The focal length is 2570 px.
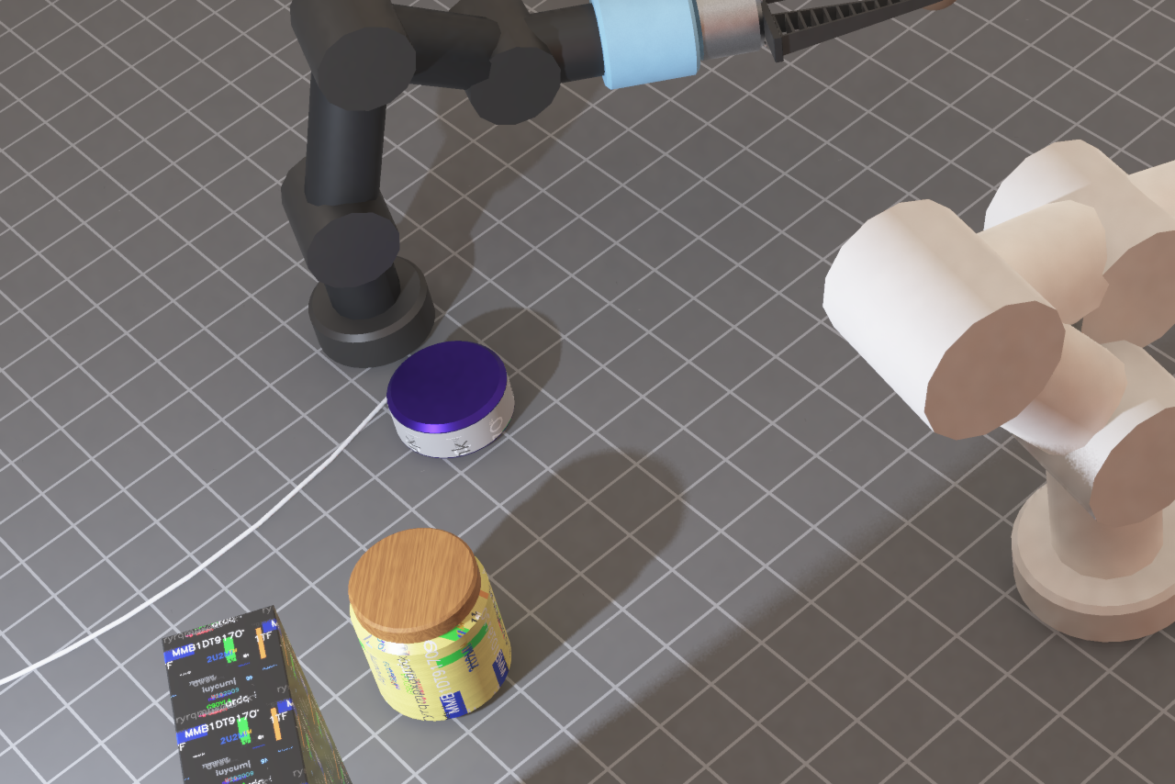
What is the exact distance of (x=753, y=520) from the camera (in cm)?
168.5

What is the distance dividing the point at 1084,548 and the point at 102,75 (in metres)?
0.97

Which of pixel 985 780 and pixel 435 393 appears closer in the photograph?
pixel 985 780

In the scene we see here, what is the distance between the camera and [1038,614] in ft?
5.20

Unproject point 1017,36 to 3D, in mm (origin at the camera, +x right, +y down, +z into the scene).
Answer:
(327, -270, 1954)

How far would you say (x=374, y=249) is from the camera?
5.798ft

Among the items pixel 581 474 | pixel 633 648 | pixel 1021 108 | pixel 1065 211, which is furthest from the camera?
pixel 1021 108

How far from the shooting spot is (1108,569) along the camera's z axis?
5.097 feet

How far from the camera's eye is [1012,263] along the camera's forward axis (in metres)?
1.38

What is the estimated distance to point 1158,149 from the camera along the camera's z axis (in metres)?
1.85

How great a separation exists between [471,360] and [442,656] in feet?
0.92

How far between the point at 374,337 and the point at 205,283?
0.18m

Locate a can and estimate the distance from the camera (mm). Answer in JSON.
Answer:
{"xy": [451, 399], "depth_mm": 1757}

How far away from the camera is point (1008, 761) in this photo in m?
1.53

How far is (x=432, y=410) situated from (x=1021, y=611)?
424 millimetres

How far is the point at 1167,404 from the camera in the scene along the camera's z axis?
144.4 cm

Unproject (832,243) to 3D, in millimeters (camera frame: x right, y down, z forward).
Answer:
(175, -106, 1842)
